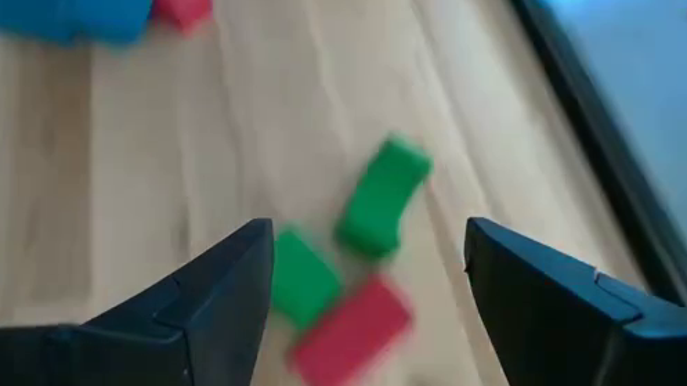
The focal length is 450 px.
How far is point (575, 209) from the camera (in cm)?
30.0
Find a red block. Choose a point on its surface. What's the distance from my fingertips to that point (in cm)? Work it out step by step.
Where the fingertips would meet: pixel (375, 236), depth ≈ 10.9 cm
Red block: pixel (351, 323), depth ≈ 20.6 cm
Forward = object depth - fingertip depth = 20.6 - 10.9 = 9.7 cm
Right of the fingertips ≈ -0.2 cm
Down from the fingertips ≈ 5.6 cm
Straight-line distance = sqrt(forward^2 + right^2 + down^2) = sqrt(9.7^2 + (-0.2)^2 + 5.6^2) = 11.2 cm
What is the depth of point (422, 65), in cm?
32.0
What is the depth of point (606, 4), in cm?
213.5
